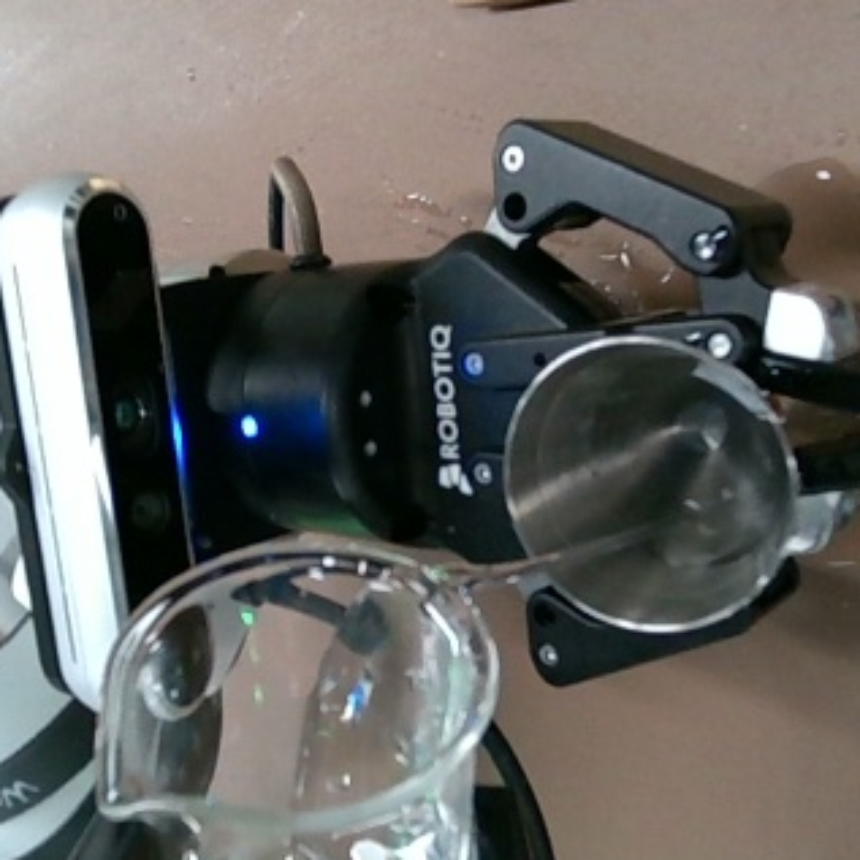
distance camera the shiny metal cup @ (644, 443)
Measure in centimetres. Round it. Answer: 18
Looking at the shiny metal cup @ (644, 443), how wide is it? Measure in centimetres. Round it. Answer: 5
